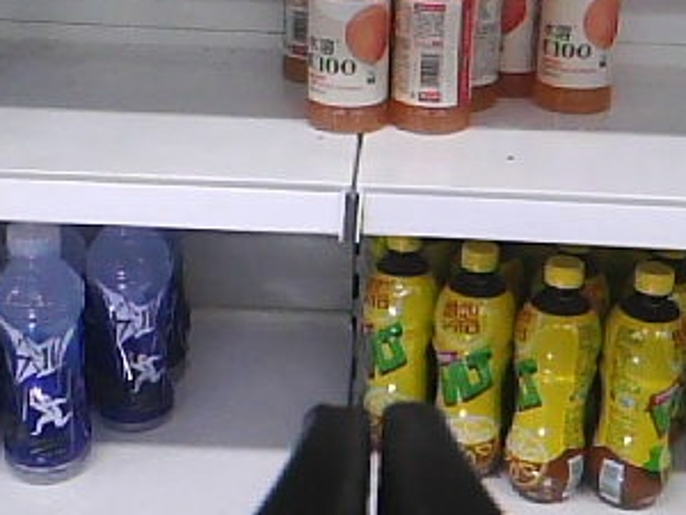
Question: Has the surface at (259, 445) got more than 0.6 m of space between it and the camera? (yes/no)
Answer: yes

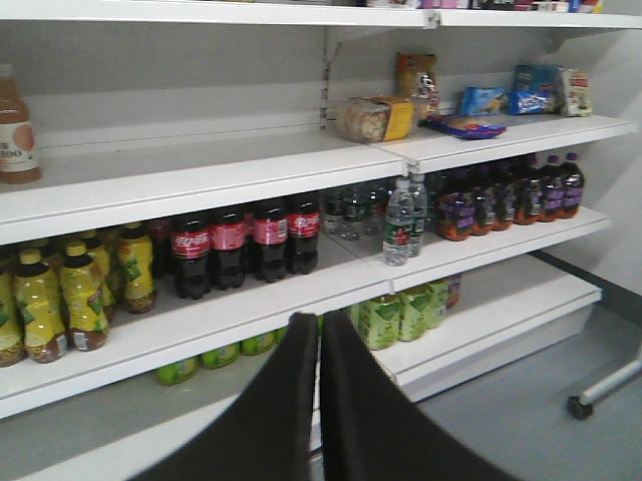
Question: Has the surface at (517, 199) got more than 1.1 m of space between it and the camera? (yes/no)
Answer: yes

